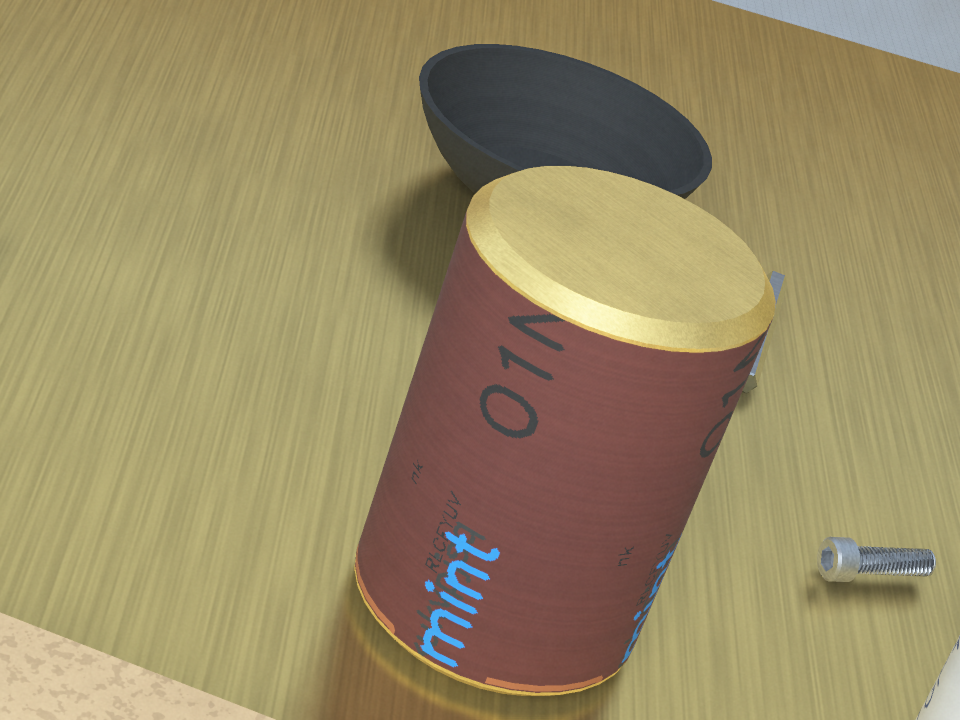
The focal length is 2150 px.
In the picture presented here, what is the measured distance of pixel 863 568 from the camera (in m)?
0.598

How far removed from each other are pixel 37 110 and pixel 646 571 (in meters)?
0.292

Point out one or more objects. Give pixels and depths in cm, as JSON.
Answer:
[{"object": "bowl", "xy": [553, 119], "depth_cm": 77.2}]

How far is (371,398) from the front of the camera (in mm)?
610

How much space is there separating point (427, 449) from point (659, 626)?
98 millimetres

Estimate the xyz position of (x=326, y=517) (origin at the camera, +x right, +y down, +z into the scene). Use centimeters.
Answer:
(-4.0, 4.1, 55.8)

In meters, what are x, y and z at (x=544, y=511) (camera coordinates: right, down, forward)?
(0.015, 0.034, 0.485)

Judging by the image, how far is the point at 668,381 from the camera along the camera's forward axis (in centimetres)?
46.9

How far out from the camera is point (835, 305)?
74.1cm

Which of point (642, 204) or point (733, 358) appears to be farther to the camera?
point (642, 204)

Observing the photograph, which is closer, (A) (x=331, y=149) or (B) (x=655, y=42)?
(A) (x=331, y=149)

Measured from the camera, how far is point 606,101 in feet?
2.532

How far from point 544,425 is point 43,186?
0.243 metres

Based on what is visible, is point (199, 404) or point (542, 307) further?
point (199, 404)

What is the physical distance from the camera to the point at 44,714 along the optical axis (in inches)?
16.13

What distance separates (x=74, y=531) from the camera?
524mm

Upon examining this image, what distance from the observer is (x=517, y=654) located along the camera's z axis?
1.664 ft

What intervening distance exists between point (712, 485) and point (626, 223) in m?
0.147
